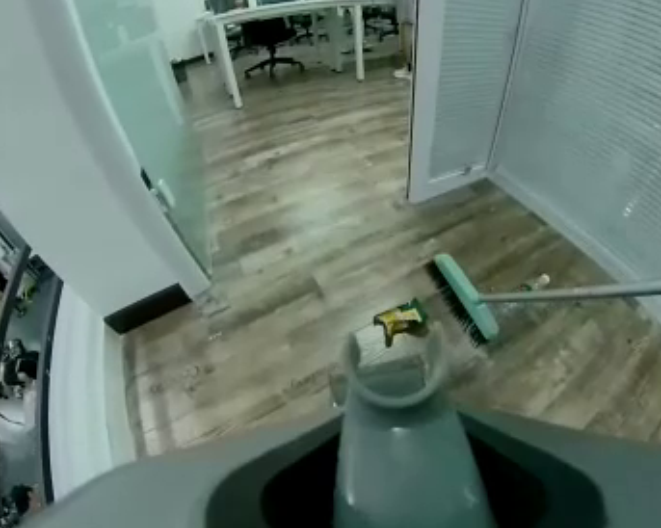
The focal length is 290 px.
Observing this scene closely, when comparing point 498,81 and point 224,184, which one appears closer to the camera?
point 498,81

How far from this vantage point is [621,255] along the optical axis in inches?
30.24

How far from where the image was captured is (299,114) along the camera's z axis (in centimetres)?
204.0

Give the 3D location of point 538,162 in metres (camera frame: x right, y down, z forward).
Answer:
(0.870, -0.444, 0.997)

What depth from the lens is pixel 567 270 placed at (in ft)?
2.832

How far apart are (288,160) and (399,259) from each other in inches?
36.75

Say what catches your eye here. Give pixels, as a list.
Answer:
- grey dustpan handle (390, 473)

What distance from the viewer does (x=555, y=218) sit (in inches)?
39.30

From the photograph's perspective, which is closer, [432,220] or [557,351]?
[557,351]

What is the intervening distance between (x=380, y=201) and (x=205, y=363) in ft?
3.048

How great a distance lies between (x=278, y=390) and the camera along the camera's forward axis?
78.3 centimetres

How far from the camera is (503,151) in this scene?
115.7cm

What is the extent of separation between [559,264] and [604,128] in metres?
0.535

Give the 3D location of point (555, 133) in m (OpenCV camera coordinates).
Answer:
(0.856, -0.523, 0.859)

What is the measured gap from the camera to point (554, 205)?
1005 millimetres

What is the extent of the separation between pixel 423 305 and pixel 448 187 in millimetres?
651

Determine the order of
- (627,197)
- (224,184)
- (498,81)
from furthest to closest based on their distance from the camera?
(224,184) > (498,81) > (627,197)

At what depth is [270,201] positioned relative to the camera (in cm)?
135.6
